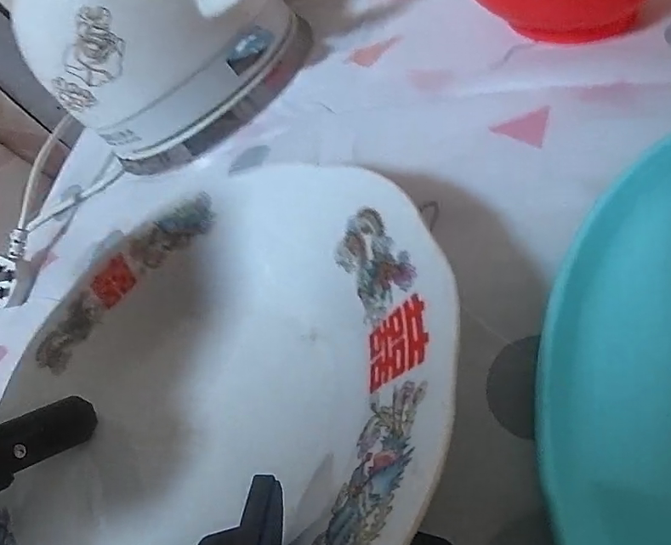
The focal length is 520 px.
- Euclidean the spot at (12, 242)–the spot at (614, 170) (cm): 33.8
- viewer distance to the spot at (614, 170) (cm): 16.0
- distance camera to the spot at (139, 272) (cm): 20.4
